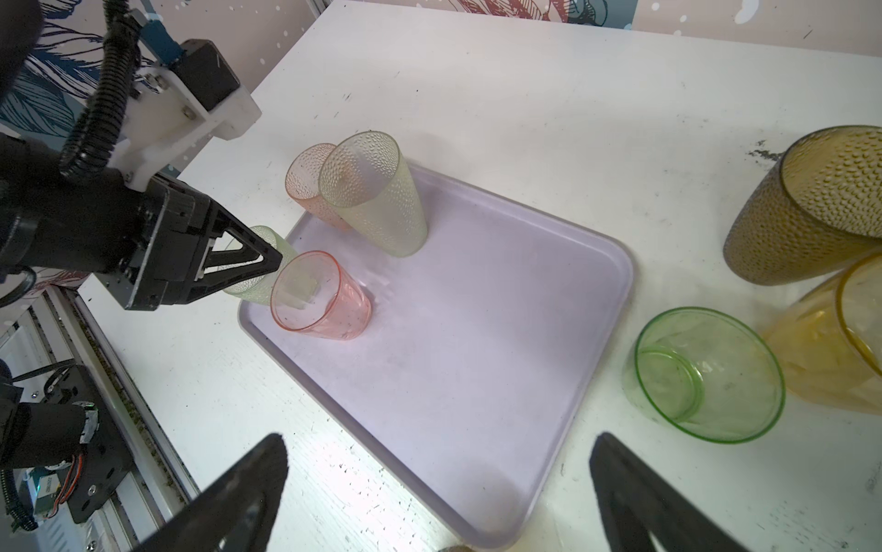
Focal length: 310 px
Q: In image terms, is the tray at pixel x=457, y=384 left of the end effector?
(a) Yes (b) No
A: (b)
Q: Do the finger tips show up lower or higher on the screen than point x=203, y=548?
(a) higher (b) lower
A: (a)
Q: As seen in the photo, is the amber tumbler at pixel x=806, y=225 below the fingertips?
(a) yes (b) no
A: (b)
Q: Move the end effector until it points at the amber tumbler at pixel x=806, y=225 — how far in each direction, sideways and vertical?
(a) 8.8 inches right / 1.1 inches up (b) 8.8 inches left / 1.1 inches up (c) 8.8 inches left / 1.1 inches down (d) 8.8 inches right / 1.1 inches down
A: (a)
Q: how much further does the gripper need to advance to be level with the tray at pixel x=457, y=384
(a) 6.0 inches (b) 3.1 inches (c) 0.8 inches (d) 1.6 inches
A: (a)
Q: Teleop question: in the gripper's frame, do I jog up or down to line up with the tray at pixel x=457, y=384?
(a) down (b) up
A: (a)
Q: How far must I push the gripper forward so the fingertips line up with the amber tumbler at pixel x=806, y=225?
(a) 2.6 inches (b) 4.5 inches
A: (b)
